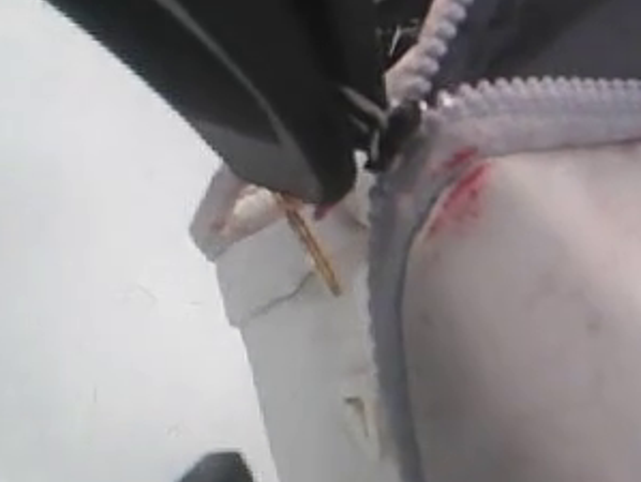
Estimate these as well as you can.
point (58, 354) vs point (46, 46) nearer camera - point (58, 354)
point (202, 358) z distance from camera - 0.360m
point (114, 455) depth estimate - 0.351m
